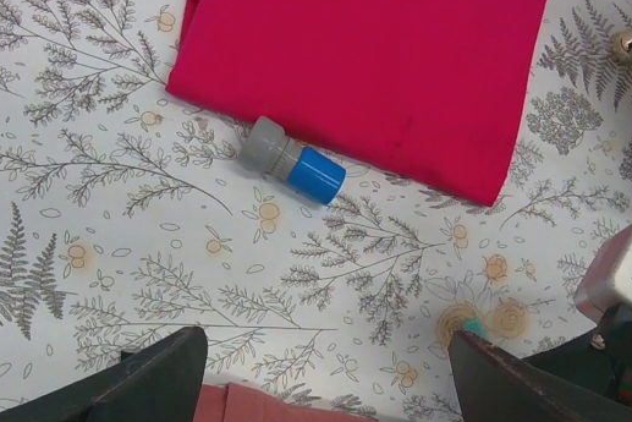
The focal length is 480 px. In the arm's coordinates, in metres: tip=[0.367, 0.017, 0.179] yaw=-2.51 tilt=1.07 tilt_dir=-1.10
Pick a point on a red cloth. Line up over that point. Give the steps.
Red cloth: at (399, 76)
Going straight down, the gripper lands at: (256, 352)
Gap right in the image ~ 0.088 m
Gap up in the image ~ 0.190 m
Image right, in the arm's axes = (cos(yaw), sin(yaw)) = (cos(-2.51), sin(-2.51)) = (-0.807, -0.590)
Image up, in the arm's axes = (-sin(yaw), cos(yaw)) = (0.590, -0.807)
Move = gap right * image right + gap up * image up = 0.088 * (-0.807, -0.590) + 0.190 * (0.590, -0.807) = (0.041, -0.205) m
Target = tip + move = (0.367, 0.017) + (0.041, -0.205) = (0.408, -0.188) m
Distance to move = sqrt(0.041**2 + (-0.205)**2) = 0.209 m
Lined up before moving (within 0.02 m)? 0.209 >= 0.02, so no
